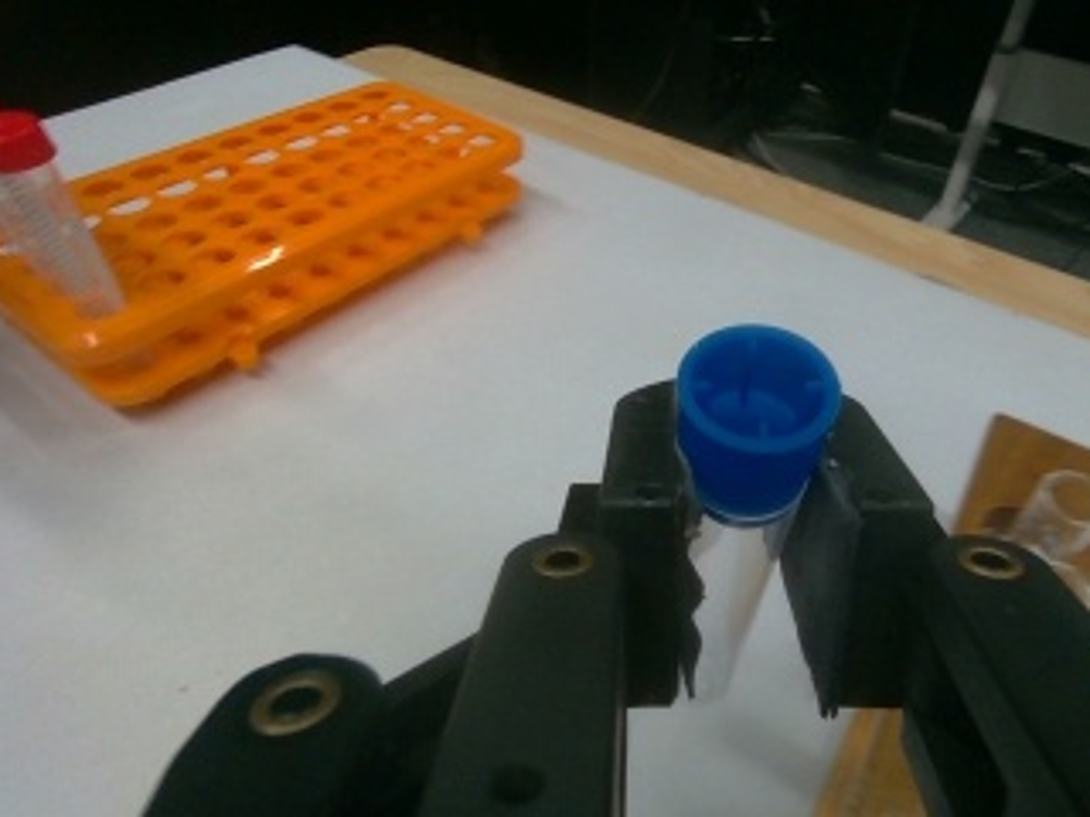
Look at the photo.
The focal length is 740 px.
Operator: Which way does the blue cap seen at [757, 386] have to go in the picture to reach the orange rack seen at [260, 219]? Up or down?
Options: up | down
Robot: up
Operator: Horizontally, relative to the blue cap seen at [757, 386], is the orange rack seen at [260, 219] left or right in the picture?
Options: left | right
Robot: left
Operator: left or right: which way does the blue cap seen at [757, 386] go to reach the red cap seen at [5, 137]?
Options: right | left
Robot: left
Operator: Starting at the blue cap seen at [757, 386] in the picture, would you move down or up to reach the red cap seen at [5, 137]?
Options: down | up
Robot: up
